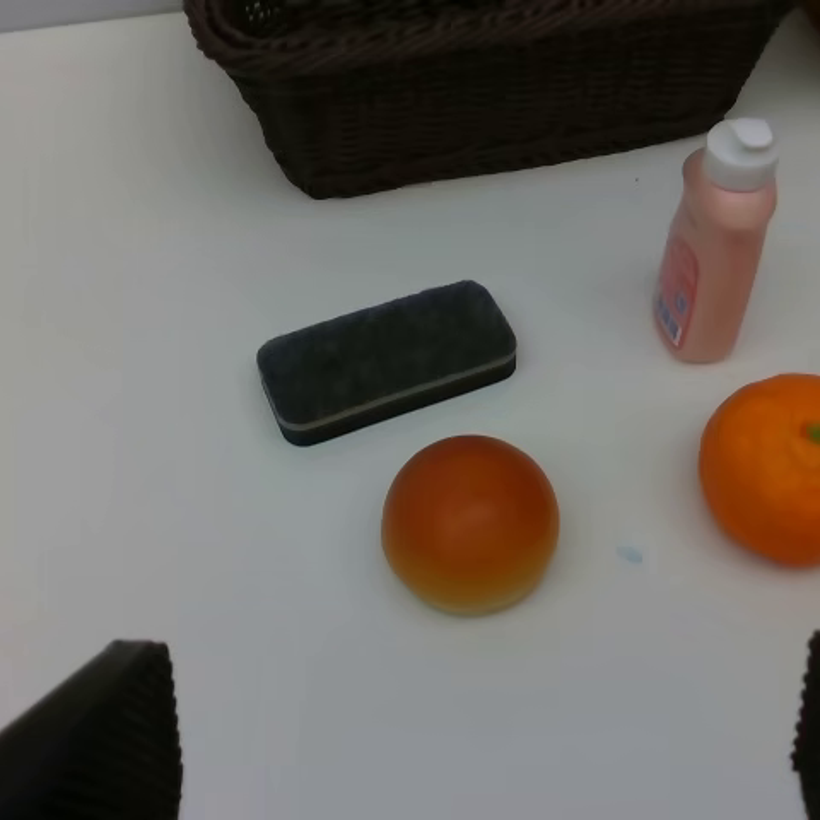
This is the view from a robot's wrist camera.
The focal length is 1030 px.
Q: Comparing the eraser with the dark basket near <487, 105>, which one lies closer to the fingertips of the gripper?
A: The eraser
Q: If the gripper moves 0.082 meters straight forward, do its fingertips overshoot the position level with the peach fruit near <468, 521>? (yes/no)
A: No
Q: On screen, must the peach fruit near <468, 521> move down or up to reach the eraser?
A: Up
